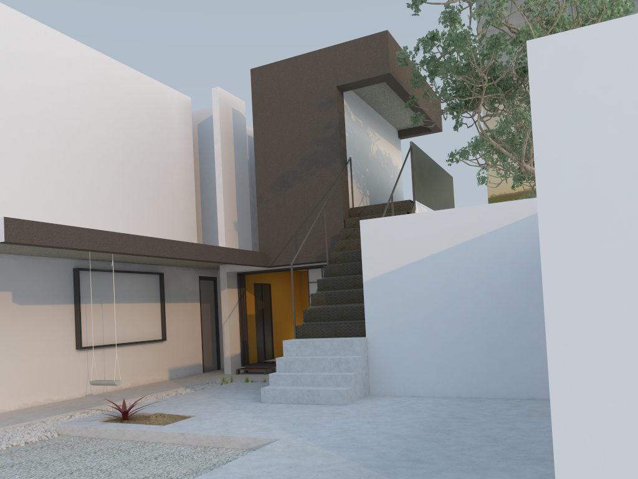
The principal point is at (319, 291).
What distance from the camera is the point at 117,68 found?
32.2 feet

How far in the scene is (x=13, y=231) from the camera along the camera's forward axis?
573 centimetres

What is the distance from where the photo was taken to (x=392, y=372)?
6894 mm

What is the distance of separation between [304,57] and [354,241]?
364 centimetres

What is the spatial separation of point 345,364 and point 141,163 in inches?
235

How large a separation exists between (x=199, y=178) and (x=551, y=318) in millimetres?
10965

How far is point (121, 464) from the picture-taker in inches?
184

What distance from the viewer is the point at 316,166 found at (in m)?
9.78

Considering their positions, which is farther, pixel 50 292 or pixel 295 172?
pixel 295 172

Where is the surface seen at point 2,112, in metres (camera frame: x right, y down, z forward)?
(-4.49, -2.53, 7.79)

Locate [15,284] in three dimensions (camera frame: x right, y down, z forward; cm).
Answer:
(-431, -10, 781)

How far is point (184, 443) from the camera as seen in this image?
530cm

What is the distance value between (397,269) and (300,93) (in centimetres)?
469

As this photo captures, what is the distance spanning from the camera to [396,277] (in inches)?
271

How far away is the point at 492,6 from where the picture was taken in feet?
25.4

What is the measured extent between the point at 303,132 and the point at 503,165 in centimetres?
752

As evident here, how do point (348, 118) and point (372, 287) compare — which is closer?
point (372, 287)

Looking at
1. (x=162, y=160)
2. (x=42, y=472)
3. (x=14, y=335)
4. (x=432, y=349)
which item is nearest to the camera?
(x=42, y=472)

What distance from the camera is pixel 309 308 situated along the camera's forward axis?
26.7 feet

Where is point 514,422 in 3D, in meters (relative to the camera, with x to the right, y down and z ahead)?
(1.78, 1.19, 5.00)

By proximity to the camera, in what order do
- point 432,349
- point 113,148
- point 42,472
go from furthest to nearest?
point 113,148 > point 432,349 > point 42,472

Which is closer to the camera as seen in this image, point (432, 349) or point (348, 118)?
point (432, 349)

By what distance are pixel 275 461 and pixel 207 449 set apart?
1178mm
